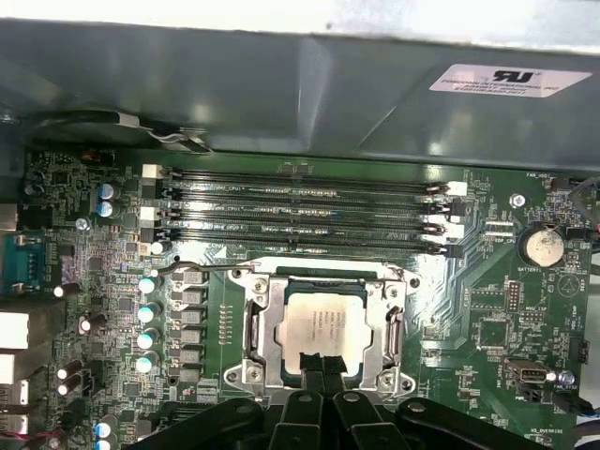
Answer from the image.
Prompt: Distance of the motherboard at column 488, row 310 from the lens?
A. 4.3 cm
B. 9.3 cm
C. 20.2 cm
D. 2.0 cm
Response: C

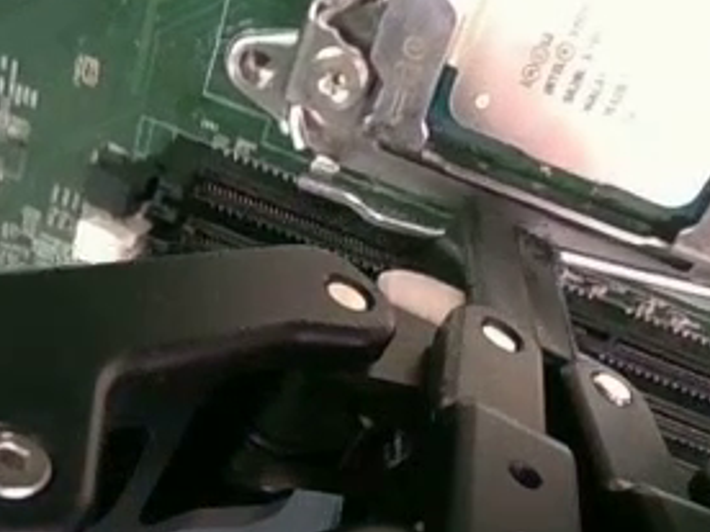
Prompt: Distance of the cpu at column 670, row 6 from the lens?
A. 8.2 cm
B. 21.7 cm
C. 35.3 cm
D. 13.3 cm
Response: D

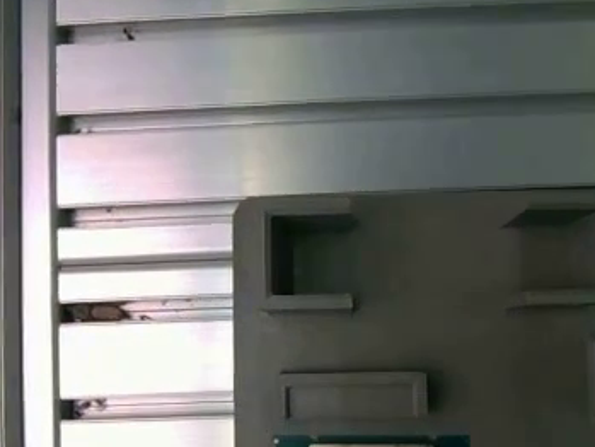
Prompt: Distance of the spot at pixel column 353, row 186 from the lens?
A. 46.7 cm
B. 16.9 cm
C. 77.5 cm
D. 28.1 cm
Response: D

